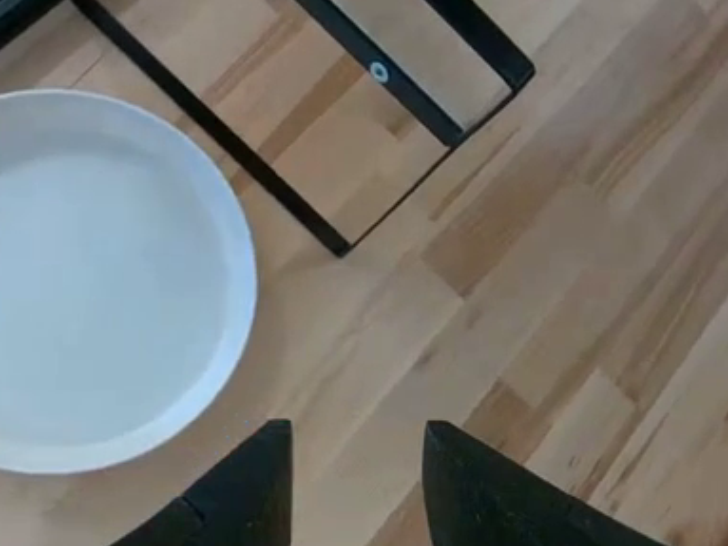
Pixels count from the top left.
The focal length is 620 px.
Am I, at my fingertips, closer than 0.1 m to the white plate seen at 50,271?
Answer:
no
